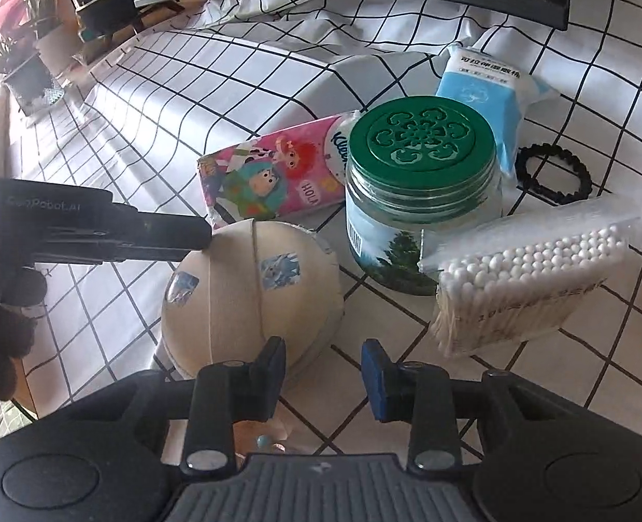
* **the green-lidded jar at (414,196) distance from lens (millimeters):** 144
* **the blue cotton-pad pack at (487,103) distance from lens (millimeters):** 214
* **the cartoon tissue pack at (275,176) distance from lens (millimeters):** 223
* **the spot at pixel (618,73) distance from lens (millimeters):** 214
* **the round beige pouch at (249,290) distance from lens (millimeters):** 163
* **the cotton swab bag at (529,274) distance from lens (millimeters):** 116
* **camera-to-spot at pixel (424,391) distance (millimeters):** 83
